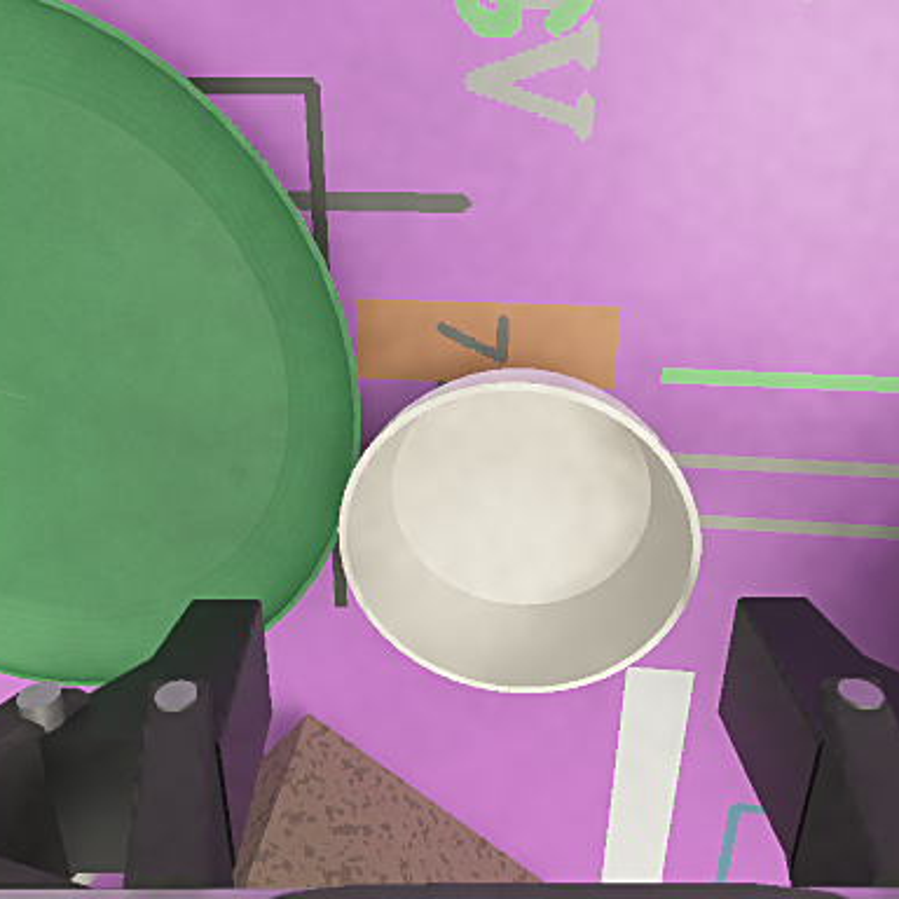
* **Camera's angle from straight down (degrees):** 26
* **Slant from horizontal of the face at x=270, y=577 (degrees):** 23
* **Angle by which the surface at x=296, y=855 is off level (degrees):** 90
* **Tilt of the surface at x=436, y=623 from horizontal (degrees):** 76
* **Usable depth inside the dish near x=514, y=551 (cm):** 1.9
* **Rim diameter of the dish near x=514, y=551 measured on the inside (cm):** 5.6
